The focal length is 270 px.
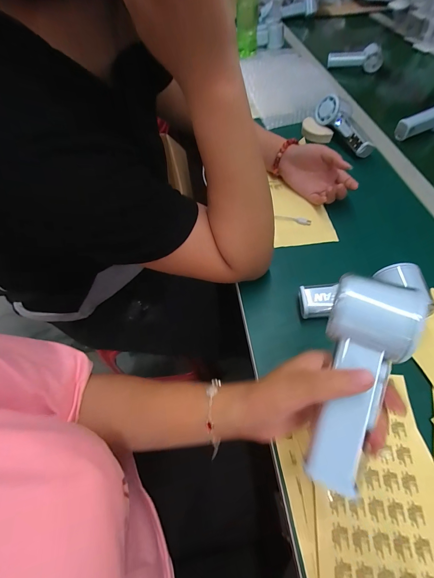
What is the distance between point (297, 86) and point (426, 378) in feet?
2.380

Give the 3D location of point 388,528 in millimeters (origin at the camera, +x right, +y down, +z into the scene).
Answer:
(149, 206, 248)

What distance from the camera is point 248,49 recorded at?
2.556ft

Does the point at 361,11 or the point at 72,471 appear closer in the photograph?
the point at 72,471

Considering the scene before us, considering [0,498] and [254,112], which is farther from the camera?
[254,112]

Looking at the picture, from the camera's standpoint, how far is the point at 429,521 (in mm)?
249

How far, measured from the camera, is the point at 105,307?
0.516 m

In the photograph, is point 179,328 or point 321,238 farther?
point 179,328

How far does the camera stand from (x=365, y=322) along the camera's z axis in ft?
0.647

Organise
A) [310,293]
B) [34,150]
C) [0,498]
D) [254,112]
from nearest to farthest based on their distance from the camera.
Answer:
[0,498] < [310,293] < [34,150] < [254,112]

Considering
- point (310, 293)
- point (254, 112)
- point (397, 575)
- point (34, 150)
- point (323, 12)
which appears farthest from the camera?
point (323, 12)

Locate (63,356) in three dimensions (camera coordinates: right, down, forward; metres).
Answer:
(-0.169, 0.073, 0.323)

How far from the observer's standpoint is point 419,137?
21.80 inches

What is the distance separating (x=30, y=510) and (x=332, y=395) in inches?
7.93

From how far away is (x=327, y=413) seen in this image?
0.208m

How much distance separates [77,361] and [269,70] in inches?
31.26

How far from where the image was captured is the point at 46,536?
0.604 feet

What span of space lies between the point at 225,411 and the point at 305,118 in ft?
2.047

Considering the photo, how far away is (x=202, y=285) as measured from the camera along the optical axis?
53.8 cm

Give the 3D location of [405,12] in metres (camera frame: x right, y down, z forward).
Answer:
(0.677, -0.999, 0.861)

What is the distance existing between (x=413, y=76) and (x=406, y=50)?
9.1 centimetres

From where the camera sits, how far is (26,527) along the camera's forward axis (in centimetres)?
18.0

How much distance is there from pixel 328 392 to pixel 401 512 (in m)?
0.160
